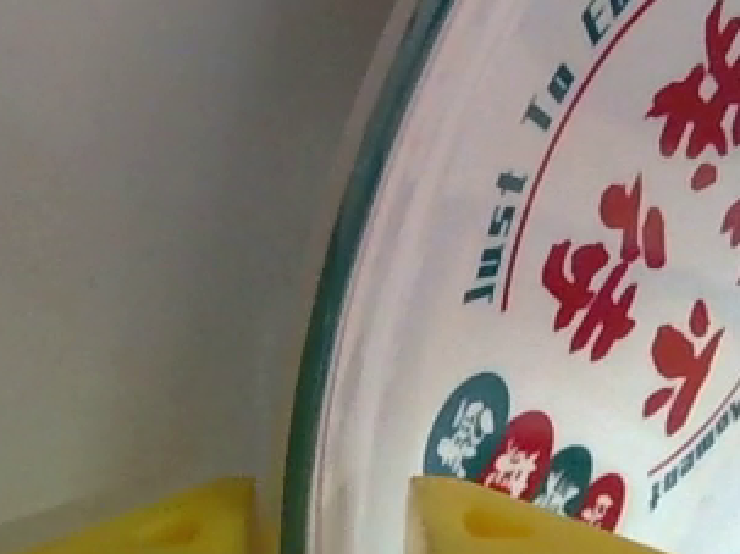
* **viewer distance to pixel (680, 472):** 175 mm
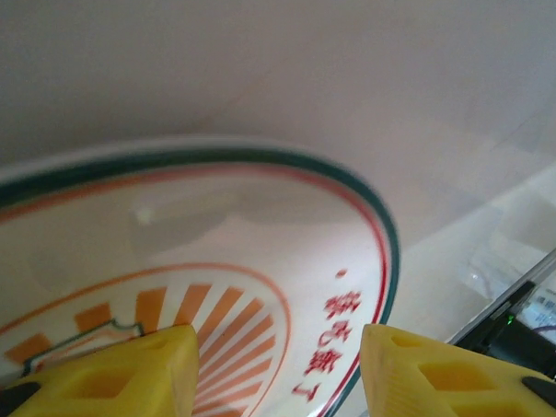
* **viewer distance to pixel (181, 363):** 79 mm
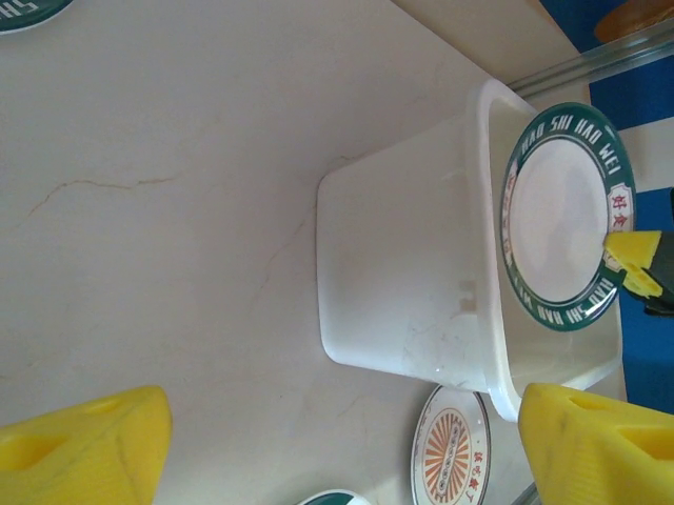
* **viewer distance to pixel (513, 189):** 305 mm
